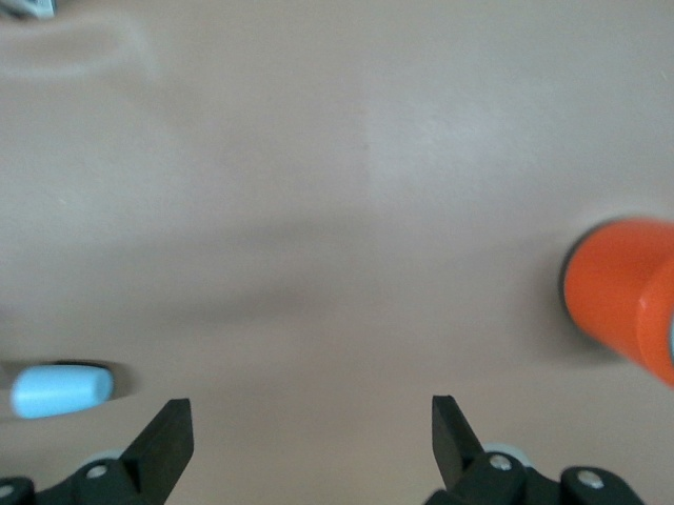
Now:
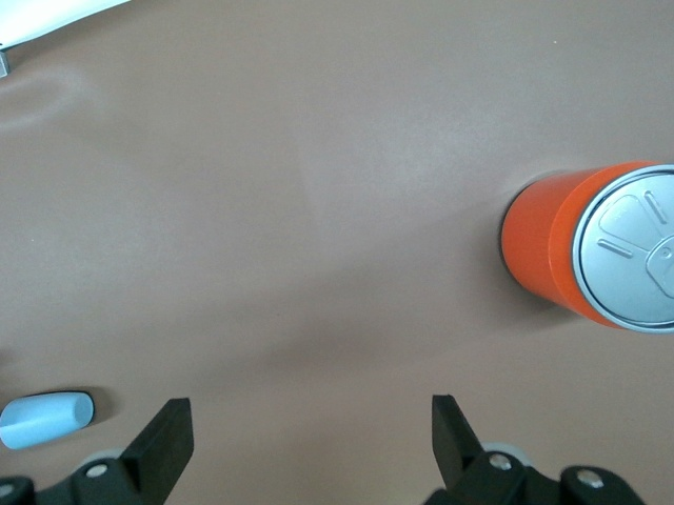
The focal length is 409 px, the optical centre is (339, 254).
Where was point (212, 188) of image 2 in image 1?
[268, 175]
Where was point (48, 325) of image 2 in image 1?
[71, 293]
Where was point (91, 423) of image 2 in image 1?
[109, 398]
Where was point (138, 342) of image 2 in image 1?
[166, 323]
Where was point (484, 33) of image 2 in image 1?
[591, 52]
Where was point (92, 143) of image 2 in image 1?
[141, 106]
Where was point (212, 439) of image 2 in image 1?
[231, 429]
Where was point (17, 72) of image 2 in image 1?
[64, 12]
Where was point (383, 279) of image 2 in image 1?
[435, 295]
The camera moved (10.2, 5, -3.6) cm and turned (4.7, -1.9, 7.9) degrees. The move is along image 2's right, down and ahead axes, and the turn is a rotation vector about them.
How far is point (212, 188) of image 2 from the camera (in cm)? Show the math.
Match in image 1: (268, 175)
Lens distortion: small
Corrected for the turn = (268, 175) rotated by (-4.7, 1.9, -7.9) degrees = (275, 219)
Disparity in x = 275 - 212 = 63 px
Pixels from centre = 275 - 339 = -64 px
Depth = (focal length · move right - pixels from centre · move ahead) / disparity = (409 · 10.2 - (-64) · (-3.6)) / 63 = (4171.8 - 230.4) / 63 = 3941.4 / 63 = 62.6 cm
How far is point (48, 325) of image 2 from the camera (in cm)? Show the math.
Match in image 1: (71, 293)
Lens distortion: small
Corrected for the turn = (71, 293) rotated by (-4.7, 1.9, -7.9) degrees = (96, 361)
Disparity in x = 96 - 48 = 48 px
Pixels from centre = 96 - 339 = -243 px
Depth = (focal length · move right - pixels from centre · move ahead) / disparity = (409 · 10.2 - (-243) · (-3.6)) / 48 = (4171.8 - 874.8) / 48 = 3297 / 48 = 68.7 cm
